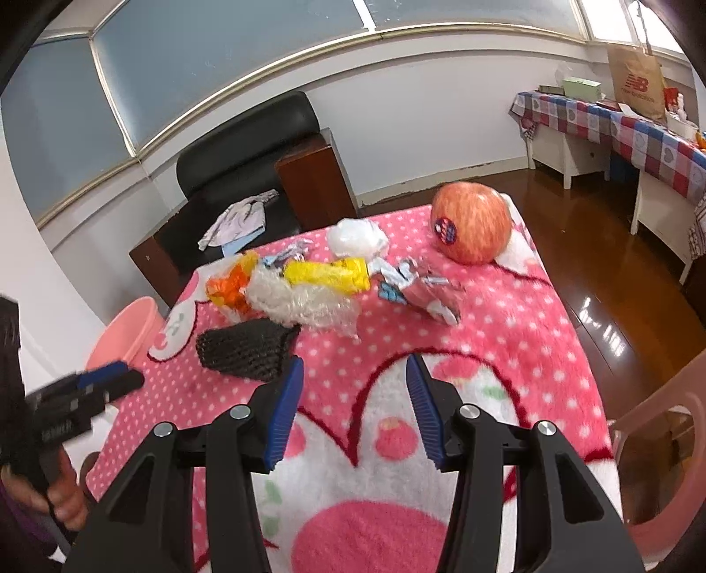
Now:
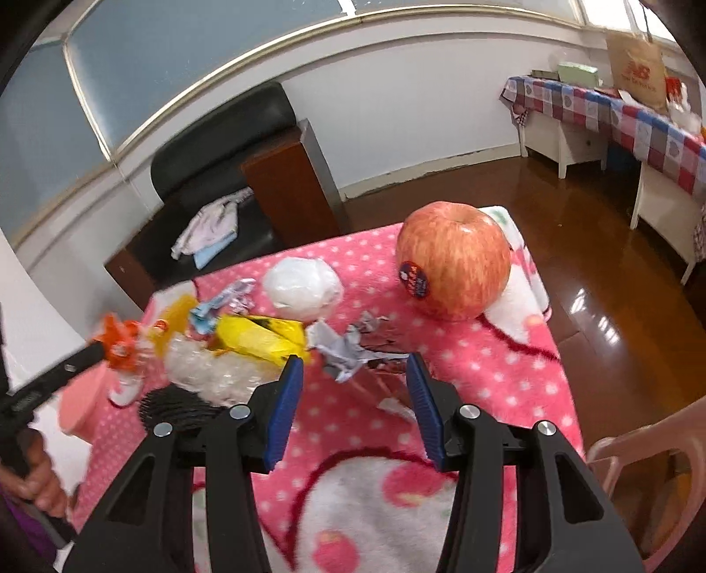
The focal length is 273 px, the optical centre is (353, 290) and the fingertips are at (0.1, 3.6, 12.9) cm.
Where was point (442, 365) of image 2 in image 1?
[468, 289]
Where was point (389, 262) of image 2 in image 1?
[421, 230]
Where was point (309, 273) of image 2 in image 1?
[365, 228]
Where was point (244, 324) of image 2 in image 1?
[312, 264]
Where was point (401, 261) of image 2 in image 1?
[435, 219]
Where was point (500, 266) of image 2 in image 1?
[504, 221]
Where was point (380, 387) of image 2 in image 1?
[428, 292]
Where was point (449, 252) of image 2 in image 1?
[469, 208]
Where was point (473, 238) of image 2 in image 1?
[484, 200]
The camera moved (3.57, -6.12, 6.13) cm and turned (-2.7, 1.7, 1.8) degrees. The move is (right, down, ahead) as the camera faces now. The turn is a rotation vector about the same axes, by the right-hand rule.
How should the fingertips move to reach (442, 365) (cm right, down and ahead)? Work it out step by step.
Same point in image 1: (468, 289)
Lens distortion: small
With the camera's turn undone = (468, 289) rotated by (2.7, -1.7, -1.8) degrees = (458, 273)
Parallax in y = 273 - 365 = -92 px
Pixels from centre = 273 - 290 = -17 px
Depth = (focal length * move down - pixels from centre * move ahead) / parallax = (273 * (-6.12) - (-17) * 6.13) / (-92) = (-1670.76 - (-104.21)) / (-92) = -1566.55 / (-92) = 17.0 cm
Right of the camera ≈ 6.0 cm
Down from the camera ≈ 5.0 cm
From the fingertips = (right, down, depth) - fingertips = (6.0, 5.0, 17.0) - (0.1, 3.6, 12.9) = (5.9, 1.4, 4.1) cm
Between the fingers? no
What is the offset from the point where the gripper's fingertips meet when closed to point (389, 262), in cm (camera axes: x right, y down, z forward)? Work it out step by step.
Same point in image 1: (421, 230)
Lens distortion: too large to triangulate
Depth ≈ 24.2 cm
Right of the camera = (x - centre x) * depth / focal length = (389 - 353) * 24.2 / 273 = 3.2 cm
Down from the camera = (y - centre y) * depth / focal length = (262 - 290) * 24.2 / 273 = -2.5 cm
From the fingertips = (right, down, depth) - fingertips = (3.2, -2.5, 24.2) - (0.1, 3.6, 12.9) = (3.1, -6.1, 11.3) cm
Between the fingers? no
